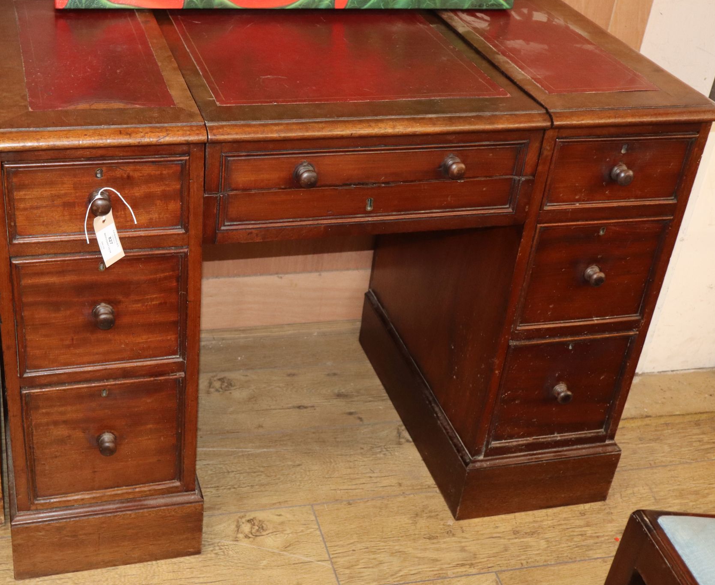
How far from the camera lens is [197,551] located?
186 cm

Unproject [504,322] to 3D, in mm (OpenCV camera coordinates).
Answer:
(294, 60, 1818)

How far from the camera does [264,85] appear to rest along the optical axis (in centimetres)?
155

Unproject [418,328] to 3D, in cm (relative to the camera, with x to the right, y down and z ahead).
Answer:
(15, 9, 222)

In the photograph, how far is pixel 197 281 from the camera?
156 centimetres

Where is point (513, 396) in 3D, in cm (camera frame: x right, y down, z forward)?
(33, 22, 193)

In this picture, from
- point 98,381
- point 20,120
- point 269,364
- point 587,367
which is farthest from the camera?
point 269,364

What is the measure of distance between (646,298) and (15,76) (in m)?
1.29

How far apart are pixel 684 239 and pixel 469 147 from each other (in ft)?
3.28

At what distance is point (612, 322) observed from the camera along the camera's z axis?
190 cm

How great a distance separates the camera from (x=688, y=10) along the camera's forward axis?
217 cm

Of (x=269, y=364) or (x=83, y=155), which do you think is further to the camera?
(x=269, y=364)

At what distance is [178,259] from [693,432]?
153 centimetres

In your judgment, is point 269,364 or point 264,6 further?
point 269,364

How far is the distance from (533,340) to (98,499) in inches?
36.0

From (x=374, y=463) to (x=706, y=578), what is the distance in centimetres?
98

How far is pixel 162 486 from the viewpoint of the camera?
177cm

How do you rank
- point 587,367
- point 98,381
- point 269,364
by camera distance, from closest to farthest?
1. point 98,381
2. point 587,367
3. point 269,364

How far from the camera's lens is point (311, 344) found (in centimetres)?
251

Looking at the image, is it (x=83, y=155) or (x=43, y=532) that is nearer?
(x=83, y=155)

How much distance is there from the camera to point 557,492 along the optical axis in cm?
208

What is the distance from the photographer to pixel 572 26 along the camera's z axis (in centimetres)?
197

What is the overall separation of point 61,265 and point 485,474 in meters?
1.02
